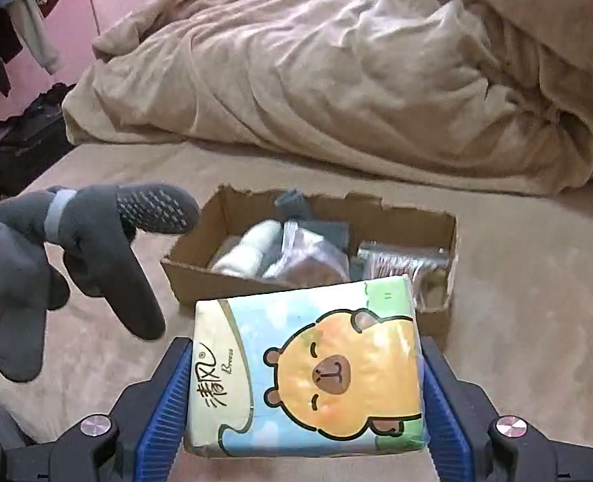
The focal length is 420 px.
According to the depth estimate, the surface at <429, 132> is 498 mm from the camera.
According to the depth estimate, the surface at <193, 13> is 804 mm from the camera.
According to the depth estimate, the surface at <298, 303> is 109 mm from the camera.
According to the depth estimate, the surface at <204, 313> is 113 mm from the camera.
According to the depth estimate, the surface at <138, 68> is 696 mm from the camera.
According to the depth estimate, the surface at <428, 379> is 92 mm from the camera.
